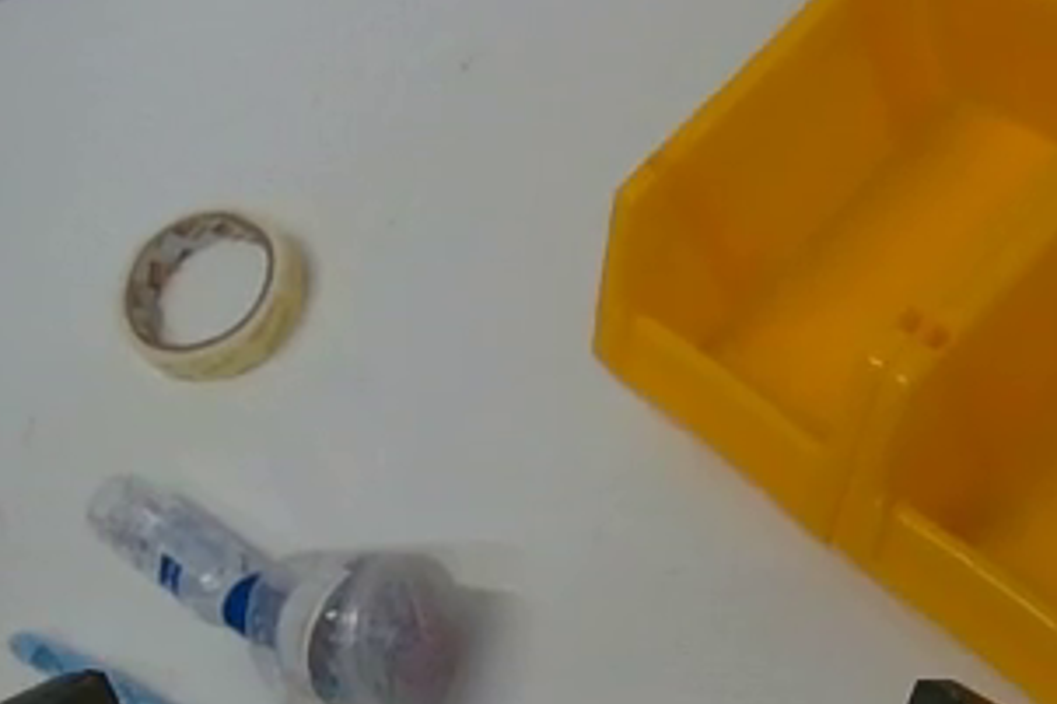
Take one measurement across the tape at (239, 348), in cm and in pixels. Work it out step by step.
Real size ≈ 8.0 cm
Edge pixels: (149, 359), (275, 233)
Size in the image = √((275 − 149)² + (359 − 233)²) = 178 px
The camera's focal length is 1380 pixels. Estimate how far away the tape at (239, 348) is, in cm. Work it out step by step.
Depth = focal length × real size ÷ size in the image = 1380 × 8.0 ÷ 178 = 62.0 cm
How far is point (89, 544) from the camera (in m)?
0.59
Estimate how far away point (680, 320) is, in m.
0.49
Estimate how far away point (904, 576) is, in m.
0.41
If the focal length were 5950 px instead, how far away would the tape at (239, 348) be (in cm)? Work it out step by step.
Depth = focal length × real size ÷ size in the image = 5950 × 8.0 ÷ 178 = 267.4 cm
